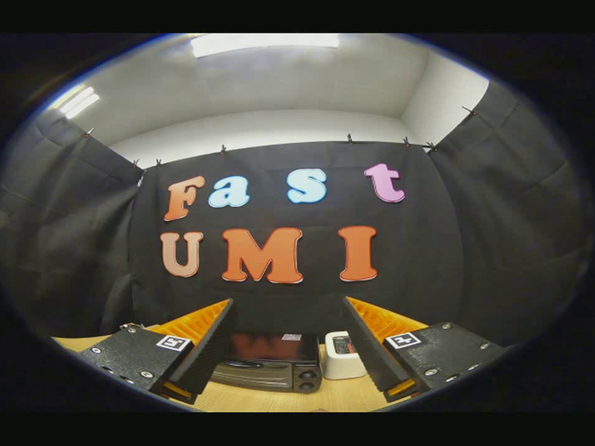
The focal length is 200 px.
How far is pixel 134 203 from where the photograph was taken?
1097mm

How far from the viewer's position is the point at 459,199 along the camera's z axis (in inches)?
35.00

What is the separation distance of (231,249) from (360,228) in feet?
2.084

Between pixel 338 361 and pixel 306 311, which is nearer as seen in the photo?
pixel 338 361

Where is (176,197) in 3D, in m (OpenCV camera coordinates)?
(-0.739, -0.189, 1.079)

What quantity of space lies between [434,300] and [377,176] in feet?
2.661

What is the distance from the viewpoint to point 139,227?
104.0 centimetres

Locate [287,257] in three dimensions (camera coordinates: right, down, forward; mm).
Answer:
(-44, 181, 921)

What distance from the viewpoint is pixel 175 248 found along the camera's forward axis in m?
0.992

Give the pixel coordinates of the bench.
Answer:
(284, 399)

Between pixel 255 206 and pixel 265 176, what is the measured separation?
20.4 cm

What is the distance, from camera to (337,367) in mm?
439

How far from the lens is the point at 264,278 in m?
0.905

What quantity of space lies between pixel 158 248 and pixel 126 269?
12.91 inches

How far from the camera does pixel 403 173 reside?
1.004m

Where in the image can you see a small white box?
(343, 356)

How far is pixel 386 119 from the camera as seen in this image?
6.542ft

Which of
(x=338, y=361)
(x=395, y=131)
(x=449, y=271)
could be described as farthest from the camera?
(x=395, y=131)

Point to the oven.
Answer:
[268, 365]

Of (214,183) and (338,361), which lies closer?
(338,361)
